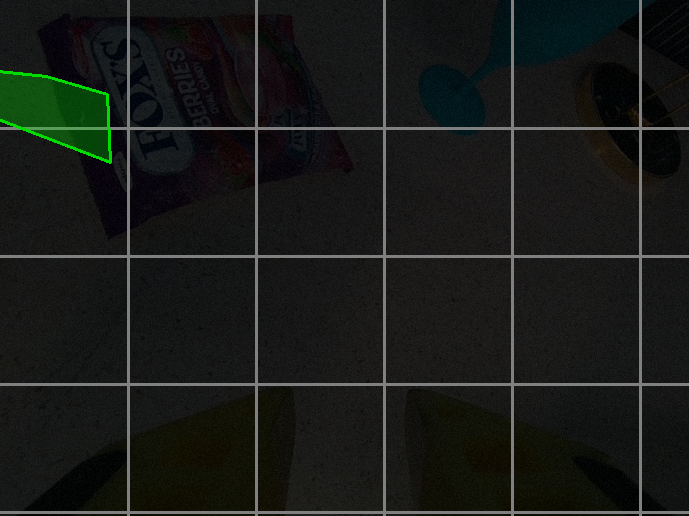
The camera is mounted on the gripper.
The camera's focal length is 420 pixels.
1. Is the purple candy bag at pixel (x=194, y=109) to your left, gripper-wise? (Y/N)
Y
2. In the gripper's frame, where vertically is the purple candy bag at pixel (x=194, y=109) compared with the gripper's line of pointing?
up: 38 millimetres
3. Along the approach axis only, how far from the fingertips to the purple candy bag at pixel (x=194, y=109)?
roughly 195 millimetres
